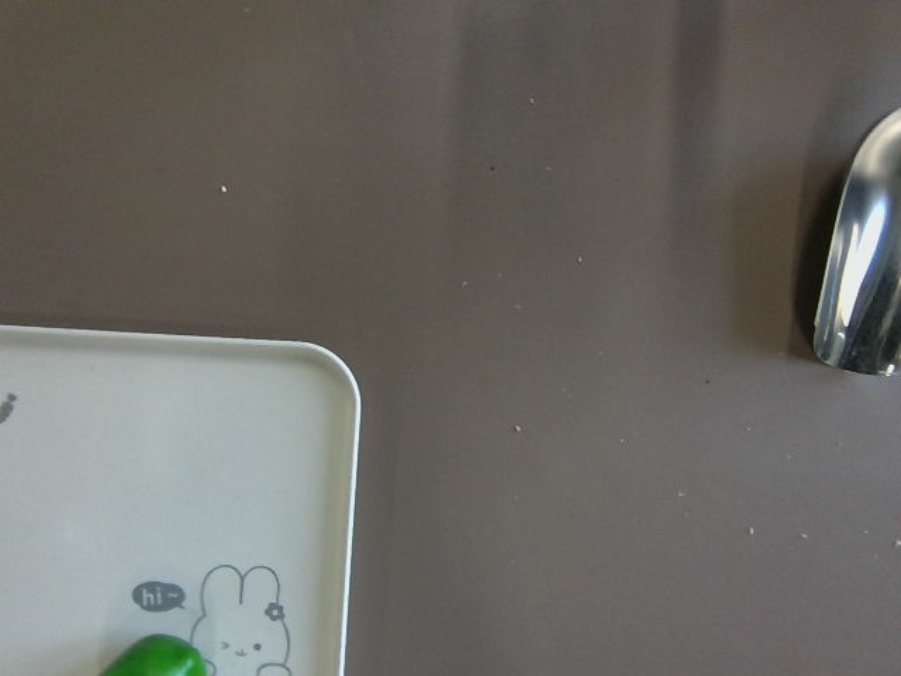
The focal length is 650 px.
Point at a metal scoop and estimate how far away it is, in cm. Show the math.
Pixel: (859, 313)
Endpoints: (857, 154), (857, 371)
Size in the image = 371 - 154 = 217 px
True size ~ 11.2 cm
Distance = focal length * true size / size in the image = 650 * 11.2 / 217 = 33.5 cm
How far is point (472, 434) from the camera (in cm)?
35.4
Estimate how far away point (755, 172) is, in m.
0.360
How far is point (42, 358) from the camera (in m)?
0.354
